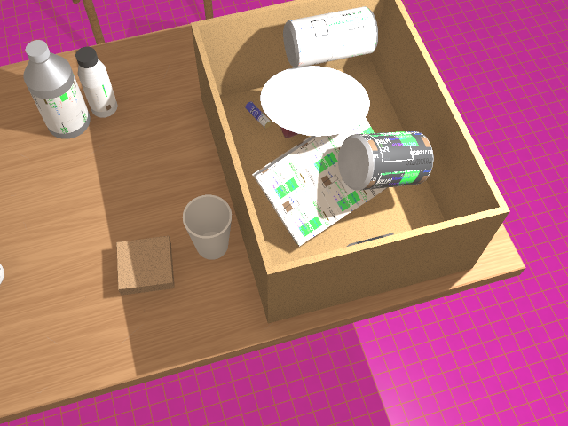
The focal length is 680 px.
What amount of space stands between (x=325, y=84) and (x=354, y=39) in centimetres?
7.4

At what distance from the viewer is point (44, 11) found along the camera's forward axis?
2440mm

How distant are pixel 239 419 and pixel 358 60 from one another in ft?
3.449

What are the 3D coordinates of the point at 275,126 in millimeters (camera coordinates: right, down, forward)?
(-13, -137, 1073)

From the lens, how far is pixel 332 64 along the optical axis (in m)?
1.112

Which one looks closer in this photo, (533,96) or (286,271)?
(286,271)

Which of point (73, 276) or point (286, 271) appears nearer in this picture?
point (286, 271)

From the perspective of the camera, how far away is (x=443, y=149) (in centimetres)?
94.0

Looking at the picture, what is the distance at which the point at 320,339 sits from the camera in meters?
1.878

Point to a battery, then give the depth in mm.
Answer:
(257,114), 1066 mm

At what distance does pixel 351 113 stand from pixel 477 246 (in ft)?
0.797

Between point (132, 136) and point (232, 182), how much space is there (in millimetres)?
230

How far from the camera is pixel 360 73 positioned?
3.694 feet

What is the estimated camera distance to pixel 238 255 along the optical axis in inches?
38.14

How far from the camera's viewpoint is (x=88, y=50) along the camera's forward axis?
3.223 ft

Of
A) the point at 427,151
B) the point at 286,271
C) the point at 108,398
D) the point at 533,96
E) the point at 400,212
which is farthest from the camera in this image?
the point at 533,96

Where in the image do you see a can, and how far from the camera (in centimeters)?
(330, 36), 93.3 centimeters

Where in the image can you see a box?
(145, 265)

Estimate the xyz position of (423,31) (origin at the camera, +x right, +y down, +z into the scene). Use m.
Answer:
(0.495, -0.644, 2.419)

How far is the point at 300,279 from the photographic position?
0.813 metres
